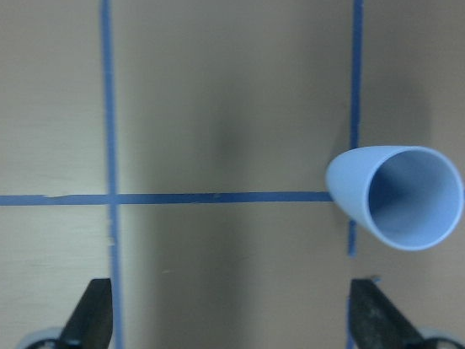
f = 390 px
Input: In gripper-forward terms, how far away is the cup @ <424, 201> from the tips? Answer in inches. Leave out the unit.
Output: 7.1
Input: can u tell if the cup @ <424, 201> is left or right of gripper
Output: right
